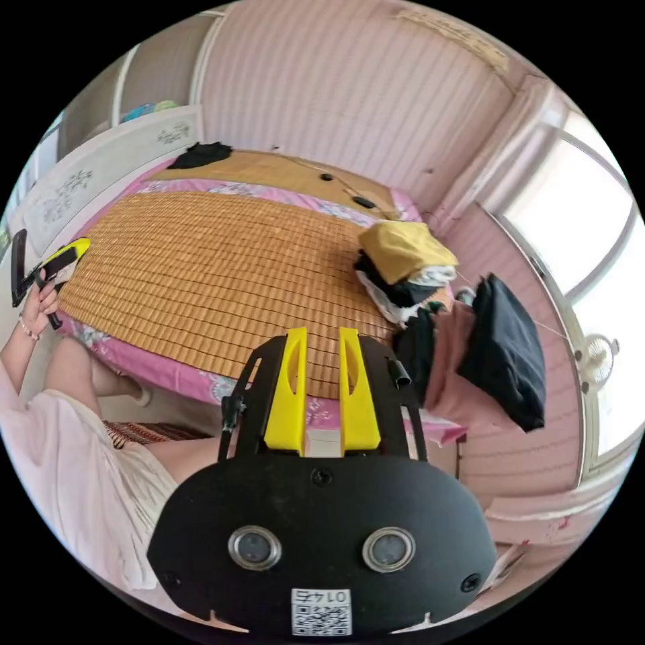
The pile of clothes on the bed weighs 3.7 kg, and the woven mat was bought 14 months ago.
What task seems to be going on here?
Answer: Someone seems to be folding and stacking clothes on a bed using hand-held grippers.
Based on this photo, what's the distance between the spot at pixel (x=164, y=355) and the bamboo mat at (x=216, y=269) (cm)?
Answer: 32
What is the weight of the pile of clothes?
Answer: The pile of clothes weighs 3.7 kg.
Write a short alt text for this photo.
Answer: Fisheye view of a black and yellow gripper in front of a bed with a woven mat and piles of clothes, in a room with pink striped walls.
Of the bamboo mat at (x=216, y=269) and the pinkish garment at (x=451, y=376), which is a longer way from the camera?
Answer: bamboo mat
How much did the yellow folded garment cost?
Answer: The photo doesn't show what it cost, so I can't tell.
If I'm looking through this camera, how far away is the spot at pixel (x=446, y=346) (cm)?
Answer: 36
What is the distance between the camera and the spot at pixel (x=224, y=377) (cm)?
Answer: 42
